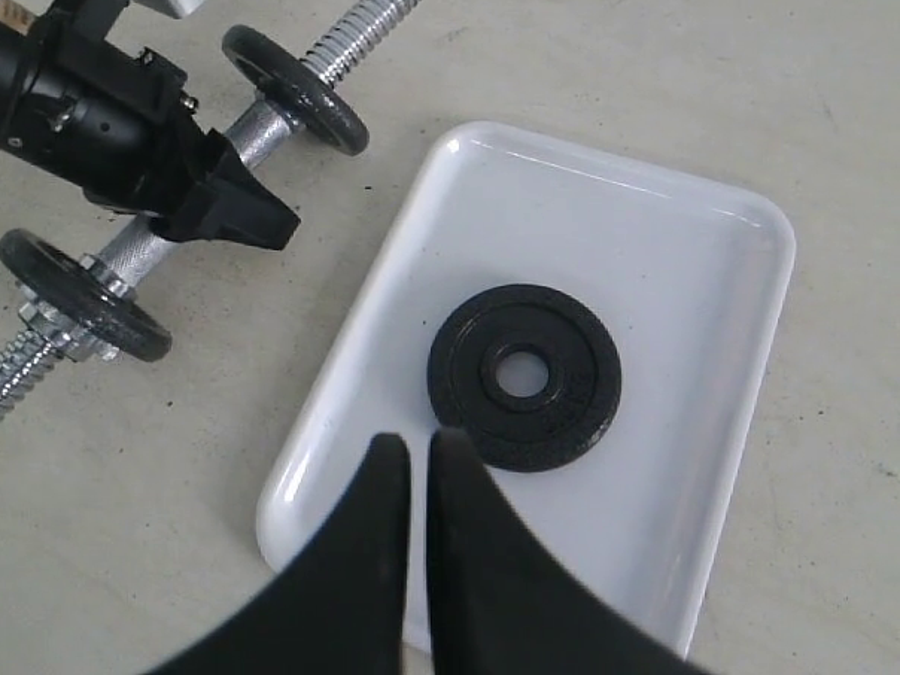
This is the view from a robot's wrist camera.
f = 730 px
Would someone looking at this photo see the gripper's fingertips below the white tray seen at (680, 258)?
Yep
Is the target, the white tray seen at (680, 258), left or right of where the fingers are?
Right
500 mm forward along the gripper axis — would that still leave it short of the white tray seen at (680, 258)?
Nope
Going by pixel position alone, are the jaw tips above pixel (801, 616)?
Yep
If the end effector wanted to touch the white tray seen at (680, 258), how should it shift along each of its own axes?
138 mm to the right / 48 mm down / 263 mm forward
